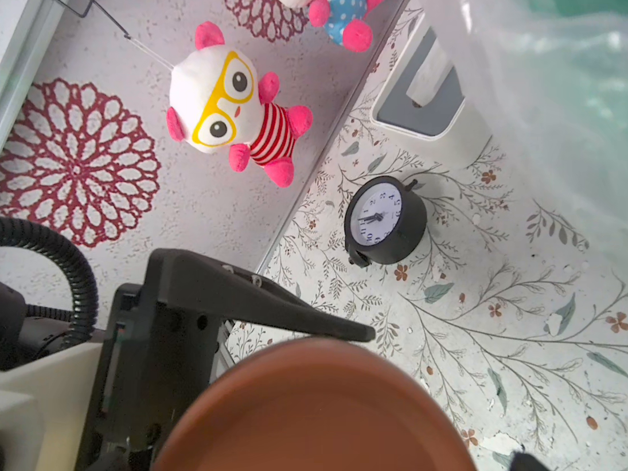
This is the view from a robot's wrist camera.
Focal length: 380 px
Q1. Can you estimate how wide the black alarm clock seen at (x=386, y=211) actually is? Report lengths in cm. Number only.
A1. 9

